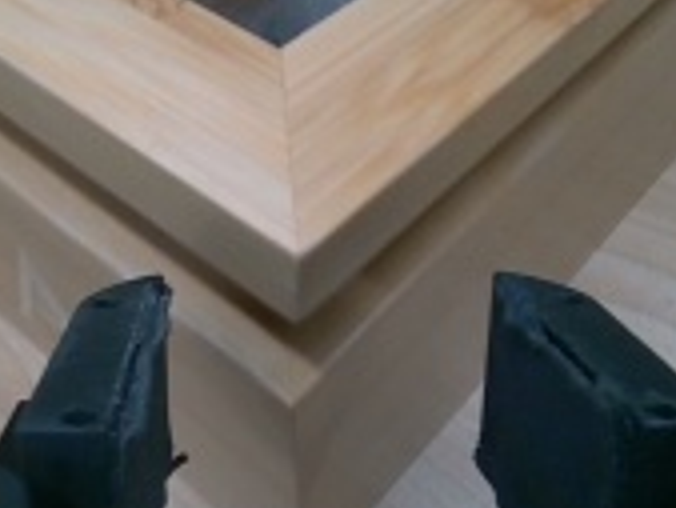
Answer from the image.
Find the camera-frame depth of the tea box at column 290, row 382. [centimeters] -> 11.2 centimetres
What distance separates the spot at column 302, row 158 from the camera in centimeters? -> 10.4 centimetres
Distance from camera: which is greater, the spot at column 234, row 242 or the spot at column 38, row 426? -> The spot at column 234, row 242
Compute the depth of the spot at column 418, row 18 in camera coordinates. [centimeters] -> 10.1 centimetres
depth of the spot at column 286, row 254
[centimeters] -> 9.7 centimetres
